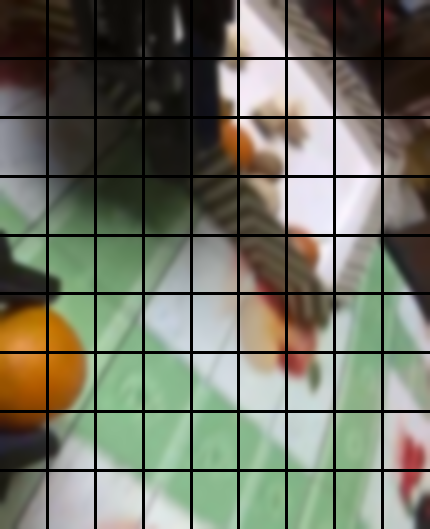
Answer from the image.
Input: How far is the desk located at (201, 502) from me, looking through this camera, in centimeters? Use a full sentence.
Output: The depth of the desk located at (201, 502) is 18.5 centimeters.
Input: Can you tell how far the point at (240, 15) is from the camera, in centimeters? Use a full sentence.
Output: Seen from the camera, the point at (240, 15) lies at a depth of 36.1 centimeters.
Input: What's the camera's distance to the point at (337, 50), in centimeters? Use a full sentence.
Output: The scene depth at the point at (337, 50) is 311.6 centimeters.
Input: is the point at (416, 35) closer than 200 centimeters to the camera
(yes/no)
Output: no
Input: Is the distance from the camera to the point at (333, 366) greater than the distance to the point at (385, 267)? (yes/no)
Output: no
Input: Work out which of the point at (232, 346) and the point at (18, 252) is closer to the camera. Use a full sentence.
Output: Out of the point at (232, 346) and the point at (18, 252), closest to the camera is the point at (18, 252).
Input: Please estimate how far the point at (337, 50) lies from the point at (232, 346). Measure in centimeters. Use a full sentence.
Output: The real-world distance between the point at (337, 50) and the point at (232, 346) is approximately 344.7 centimeters.
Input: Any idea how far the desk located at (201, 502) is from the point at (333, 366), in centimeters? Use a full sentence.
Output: A string stretched from the desk located at (201, 502) to the point at (333, 366) would measure 14.2 centimeters.
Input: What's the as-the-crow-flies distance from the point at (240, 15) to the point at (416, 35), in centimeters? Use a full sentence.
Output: The real-world distance between the point at (240, 15) and the point at (416, 35) is approximately 383.7 centimeters.
